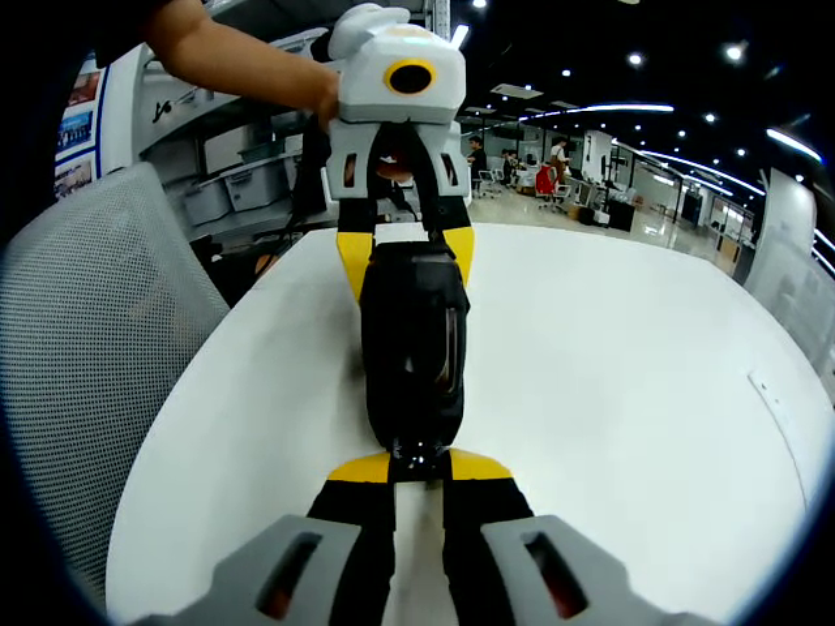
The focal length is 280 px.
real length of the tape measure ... 3.5 inches.
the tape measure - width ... 1.7 inches.
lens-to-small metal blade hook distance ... 4.3 inches.
